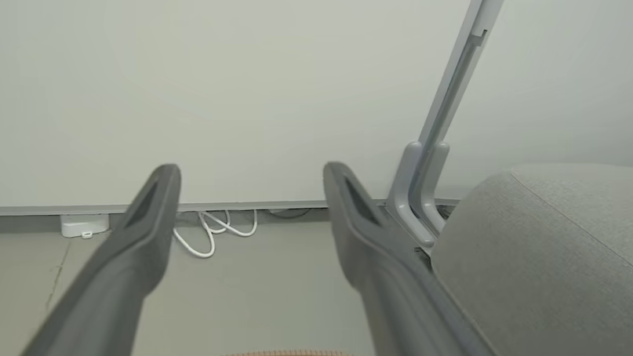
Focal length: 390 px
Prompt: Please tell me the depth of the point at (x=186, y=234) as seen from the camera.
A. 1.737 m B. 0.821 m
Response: B.

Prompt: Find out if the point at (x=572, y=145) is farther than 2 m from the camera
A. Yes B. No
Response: B.

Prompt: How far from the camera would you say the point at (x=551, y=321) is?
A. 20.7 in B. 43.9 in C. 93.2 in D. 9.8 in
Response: A.

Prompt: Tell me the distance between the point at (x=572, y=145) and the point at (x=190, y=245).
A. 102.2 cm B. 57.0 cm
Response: A.

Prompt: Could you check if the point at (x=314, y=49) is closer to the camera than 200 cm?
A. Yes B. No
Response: A.

